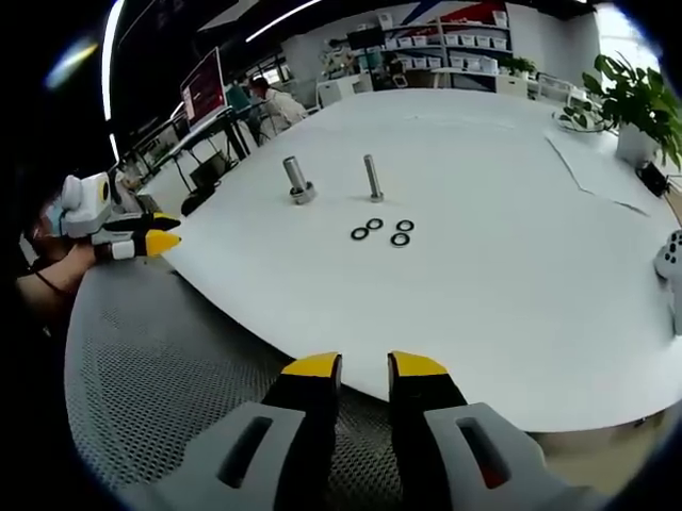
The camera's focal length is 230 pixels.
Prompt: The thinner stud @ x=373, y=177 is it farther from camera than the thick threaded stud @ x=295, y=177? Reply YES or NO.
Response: NO

